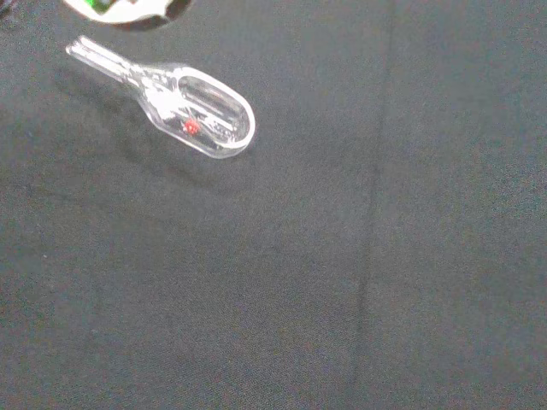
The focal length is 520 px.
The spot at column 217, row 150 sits 28.1 cm from the camera.
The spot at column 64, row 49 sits 28.8 cm from the camera.
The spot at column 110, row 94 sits 28.3 cm from the camera.
